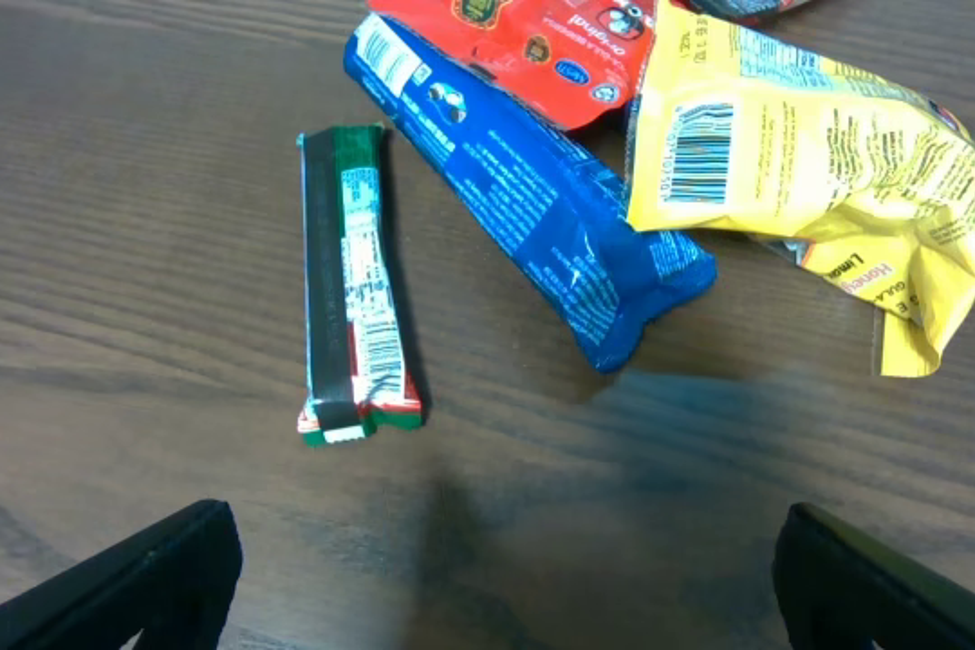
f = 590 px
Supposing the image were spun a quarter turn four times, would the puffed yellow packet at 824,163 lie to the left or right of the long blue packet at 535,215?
right

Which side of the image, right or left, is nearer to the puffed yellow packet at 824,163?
right

